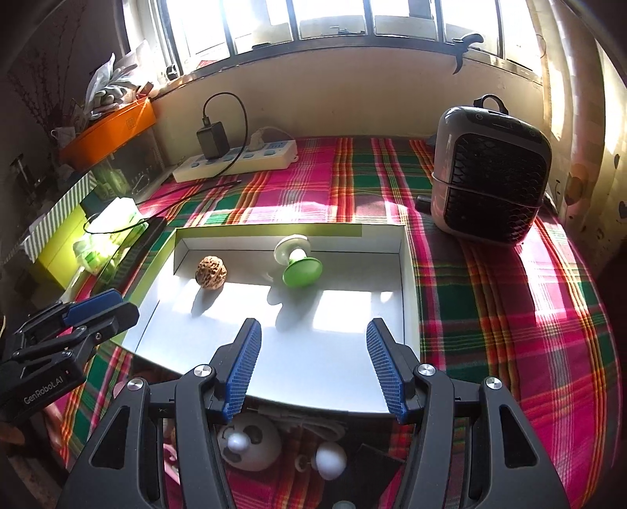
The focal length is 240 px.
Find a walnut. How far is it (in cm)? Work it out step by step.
Position in the image: (212, 271)
Edges: (207, 288), (215, 256)
Size in pixels = √((215 − 207)² + (288 − 256)²) = 33 px
True size ≈ 3.0 cm
Depth = focal length × true size / size in pixels = 240 × 3.0 / 33 = 21.8 cm
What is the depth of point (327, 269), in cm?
21.5
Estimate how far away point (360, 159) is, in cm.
36.6
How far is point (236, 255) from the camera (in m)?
0.244
